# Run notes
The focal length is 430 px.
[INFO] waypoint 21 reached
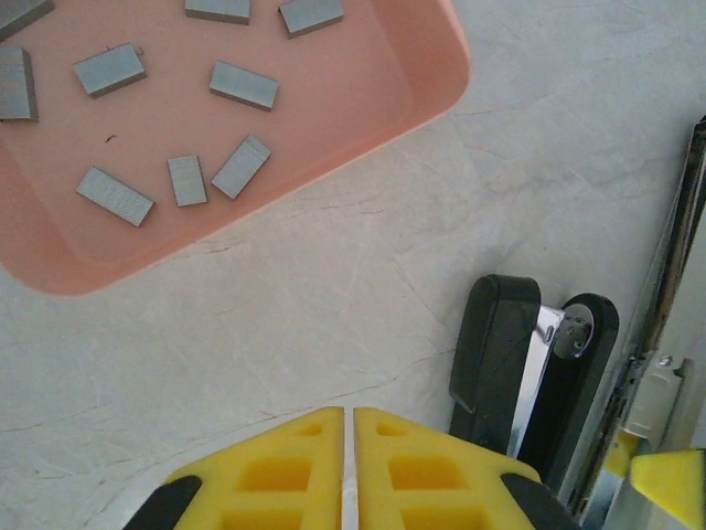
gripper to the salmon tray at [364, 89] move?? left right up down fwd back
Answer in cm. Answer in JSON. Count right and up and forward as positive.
{"right_cm": 0.8, "up_cm": 5.8, "forward_cm": 14.9}

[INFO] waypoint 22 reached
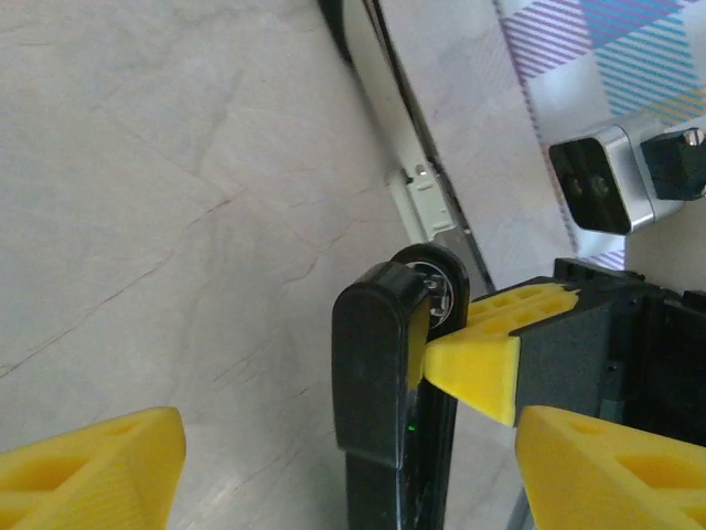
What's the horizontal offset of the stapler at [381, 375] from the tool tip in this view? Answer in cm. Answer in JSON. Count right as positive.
{"right_cm": 1.0}

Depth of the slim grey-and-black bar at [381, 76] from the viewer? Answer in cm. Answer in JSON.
{"result_cm": 25.8}

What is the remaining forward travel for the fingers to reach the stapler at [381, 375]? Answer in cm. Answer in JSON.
{"result_cm": 4.0}

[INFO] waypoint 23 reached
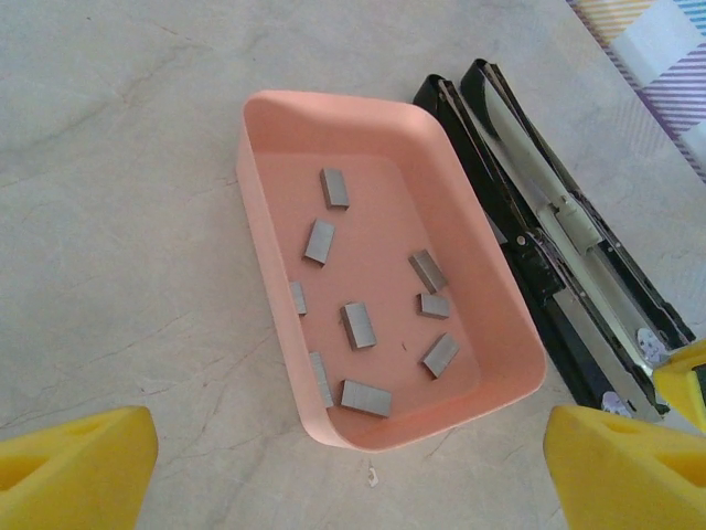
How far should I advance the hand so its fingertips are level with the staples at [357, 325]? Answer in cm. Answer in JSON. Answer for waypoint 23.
{"result_cm": 12.4}

